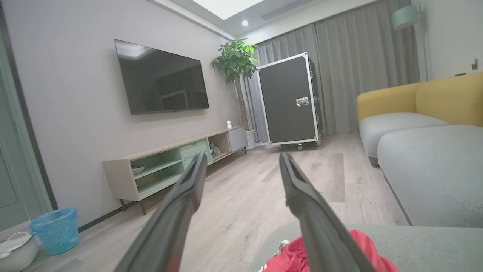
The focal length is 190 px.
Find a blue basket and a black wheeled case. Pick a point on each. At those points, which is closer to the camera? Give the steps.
Blue basket: at (57, 230), depth ≈ 118.8 cm
Black wheeled case: at (289, 100), depth ≈ 261.2 cm
Comparison: 118.8 < 261.2
Answer: blue basket
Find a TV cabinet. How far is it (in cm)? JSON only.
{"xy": [169, 162], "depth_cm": 198.5}
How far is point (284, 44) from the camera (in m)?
3.58
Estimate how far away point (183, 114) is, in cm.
253.2
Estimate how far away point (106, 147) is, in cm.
170.9
